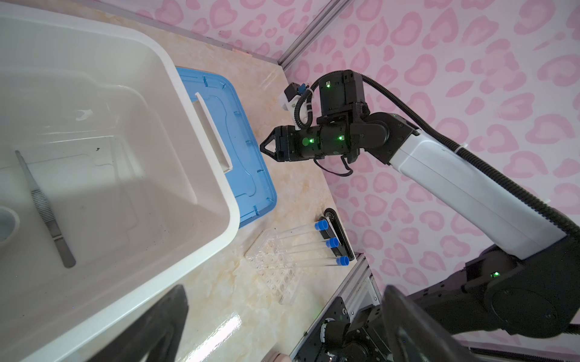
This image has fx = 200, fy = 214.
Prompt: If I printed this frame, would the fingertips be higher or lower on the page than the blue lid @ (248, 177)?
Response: Lower

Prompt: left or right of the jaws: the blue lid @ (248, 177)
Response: Left

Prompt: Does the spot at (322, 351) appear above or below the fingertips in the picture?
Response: Below

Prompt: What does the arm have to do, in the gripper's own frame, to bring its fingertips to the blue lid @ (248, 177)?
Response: Left: 7.4 cm; down: 12.0 cm; forward: 36.6 cm

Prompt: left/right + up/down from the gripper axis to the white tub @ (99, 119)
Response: Left: 23.2 cm; up: 3.6 cm

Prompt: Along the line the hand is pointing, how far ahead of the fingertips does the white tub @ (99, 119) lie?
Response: 20.8 cm

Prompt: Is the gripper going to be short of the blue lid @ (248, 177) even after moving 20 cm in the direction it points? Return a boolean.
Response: True

